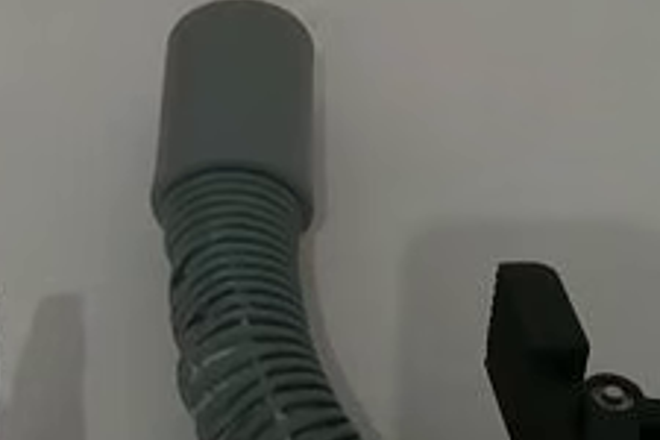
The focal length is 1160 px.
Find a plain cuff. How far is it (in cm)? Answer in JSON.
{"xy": [236, 95], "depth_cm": 17.8}
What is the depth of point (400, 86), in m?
0.216
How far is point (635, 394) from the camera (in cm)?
15.1
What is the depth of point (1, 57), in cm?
23.3
